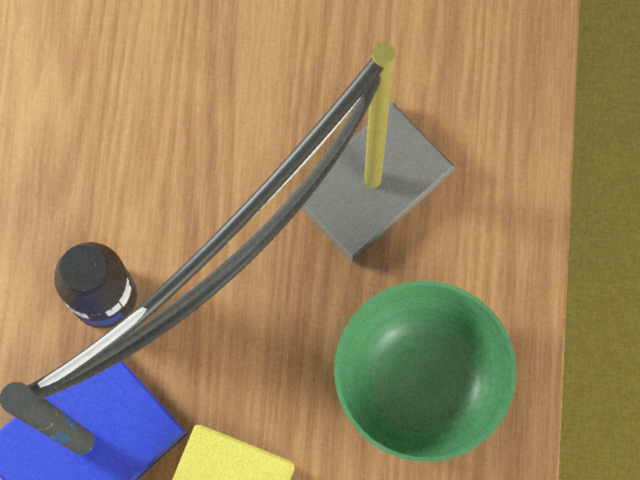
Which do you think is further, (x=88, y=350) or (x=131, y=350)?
(x=131, y=350)

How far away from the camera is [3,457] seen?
1.163 meters

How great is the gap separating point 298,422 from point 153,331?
16.6cm

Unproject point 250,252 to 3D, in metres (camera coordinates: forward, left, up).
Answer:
(1.086, 0.044, -0.008)

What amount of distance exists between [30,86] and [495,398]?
0.397 metres

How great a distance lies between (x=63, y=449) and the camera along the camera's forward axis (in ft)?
3.819

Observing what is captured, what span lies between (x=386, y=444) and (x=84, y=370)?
0.247 metres

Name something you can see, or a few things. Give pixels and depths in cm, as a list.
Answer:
- bottle (95, 284): 110.1 cm

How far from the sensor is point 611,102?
2.069 meters

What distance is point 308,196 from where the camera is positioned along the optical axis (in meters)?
1.064

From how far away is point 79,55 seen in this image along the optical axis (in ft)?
4.061

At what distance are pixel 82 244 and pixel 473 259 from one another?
0.272m

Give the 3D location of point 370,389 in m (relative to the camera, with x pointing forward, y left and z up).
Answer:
(1.177, -0.034, -0.102)

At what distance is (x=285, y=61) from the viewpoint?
1.235m

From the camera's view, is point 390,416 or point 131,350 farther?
point 390,416

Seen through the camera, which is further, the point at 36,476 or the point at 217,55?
the point at 217,55

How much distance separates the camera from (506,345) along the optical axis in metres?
1.144

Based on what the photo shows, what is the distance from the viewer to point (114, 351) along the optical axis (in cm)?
100.9
